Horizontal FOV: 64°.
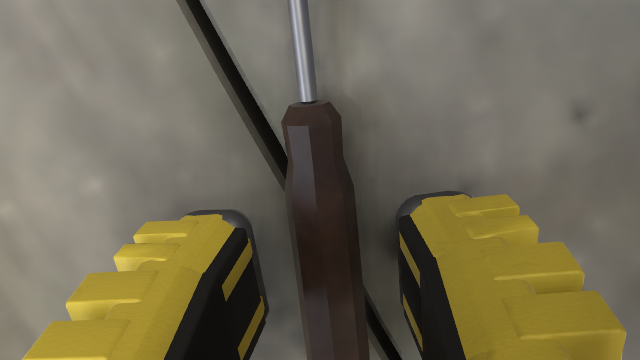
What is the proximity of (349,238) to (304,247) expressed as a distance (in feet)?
0.038

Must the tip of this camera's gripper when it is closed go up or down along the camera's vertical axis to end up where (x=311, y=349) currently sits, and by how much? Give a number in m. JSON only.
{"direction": "down", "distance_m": 0.022}

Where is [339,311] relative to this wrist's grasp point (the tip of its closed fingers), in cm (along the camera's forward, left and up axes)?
(1.6, -0.3, -1.0)

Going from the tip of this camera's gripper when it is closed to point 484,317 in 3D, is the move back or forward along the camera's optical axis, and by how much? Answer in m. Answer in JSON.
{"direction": "back", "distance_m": 0.039}

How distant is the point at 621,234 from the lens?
137mm

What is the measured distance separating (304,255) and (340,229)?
12 mm

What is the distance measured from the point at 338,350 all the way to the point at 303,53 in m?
0.077

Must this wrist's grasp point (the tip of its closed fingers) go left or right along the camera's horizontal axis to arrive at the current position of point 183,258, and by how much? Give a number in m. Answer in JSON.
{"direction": "left", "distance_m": 0.029}

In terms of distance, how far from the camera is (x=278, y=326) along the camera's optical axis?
15.4 cm

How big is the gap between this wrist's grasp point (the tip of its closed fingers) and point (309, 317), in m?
0.023

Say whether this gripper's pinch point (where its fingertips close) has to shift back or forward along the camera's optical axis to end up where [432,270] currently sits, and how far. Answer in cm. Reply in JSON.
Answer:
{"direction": "back", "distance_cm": 2.3}

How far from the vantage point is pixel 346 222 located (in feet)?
0.416

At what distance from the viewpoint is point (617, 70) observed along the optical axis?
0.125 metres

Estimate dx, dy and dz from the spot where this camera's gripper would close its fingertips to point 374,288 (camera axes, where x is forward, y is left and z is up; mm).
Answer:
(32, -14, -8)

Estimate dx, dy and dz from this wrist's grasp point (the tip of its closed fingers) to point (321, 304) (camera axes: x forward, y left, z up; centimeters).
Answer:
(1.6, 0.1, -0.9)

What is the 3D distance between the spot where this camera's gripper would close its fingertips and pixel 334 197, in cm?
2.1

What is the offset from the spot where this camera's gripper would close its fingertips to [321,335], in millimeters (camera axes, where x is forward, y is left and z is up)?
(19, 1, -18)

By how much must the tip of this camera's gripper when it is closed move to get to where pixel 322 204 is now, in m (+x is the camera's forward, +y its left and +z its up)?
(0.007, 0.001, 0.018)

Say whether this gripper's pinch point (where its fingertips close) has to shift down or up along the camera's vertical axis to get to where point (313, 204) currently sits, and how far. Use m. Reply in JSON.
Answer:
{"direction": "up", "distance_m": 0.018}

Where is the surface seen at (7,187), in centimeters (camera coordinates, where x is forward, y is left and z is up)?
(14.7, 9.0, -0.2)
